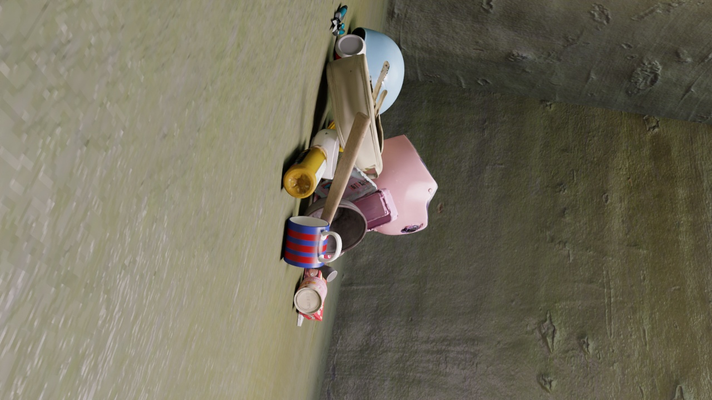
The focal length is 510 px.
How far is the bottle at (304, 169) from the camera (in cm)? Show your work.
Edges: (321, 149), (290, 195)
True size ≈ 9.7 cm
Apparent size = sqrt((321 - 290)^2 + (195 - 149)^2) = 55 px
Depth = focal length * true size / apparent size = 510 * 9.7 / 55 = 89.9 cm
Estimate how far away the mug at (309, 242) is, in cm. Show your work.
Edges: (284, 242), (342, 242)
True size ≈ 10.3 cm
Apparent size = 342 - 284 = 58 px
Depth = focal length * true size / apparent size = 510 * 10.3 / 58 = 90.6 cm
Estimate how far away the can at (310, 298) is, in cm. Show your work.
Edges: (310, 277), (310, 314)
True size ≈ 8.7 cm
Apparent size = 314 - 277 = 37 px
Depth = focal length * true size / apparent size = 510 * 8.7 / 37 = 119.9 cm
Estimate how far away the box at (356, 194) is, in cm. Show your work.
Edges: (325, 180), (389, 223)
True size ≈ 16.9 cm
Apparent size = sqrt((389 - 325)^2 + (223 - 180)^2) = 77 px
Depth = focal length * true size / apparent size = 510 * 16.9 / 77 = 111.9 cm
